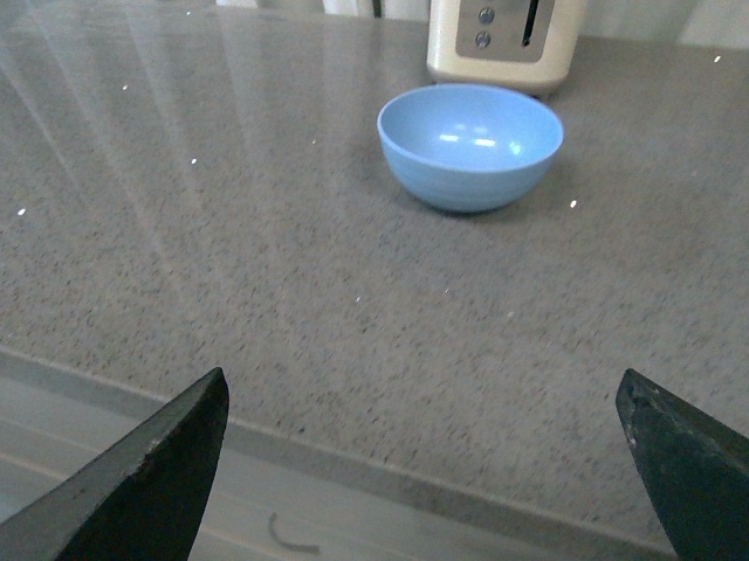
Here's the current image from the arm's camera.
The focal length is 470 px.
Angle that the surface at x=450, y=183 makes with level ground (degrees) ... 72
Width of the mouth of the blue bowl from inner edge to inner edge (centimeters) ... 12.8
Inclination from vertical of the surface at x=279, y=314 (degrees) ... 90
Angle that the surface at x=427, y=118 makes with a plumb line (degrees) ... 22
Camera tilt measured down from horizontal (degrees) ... 44
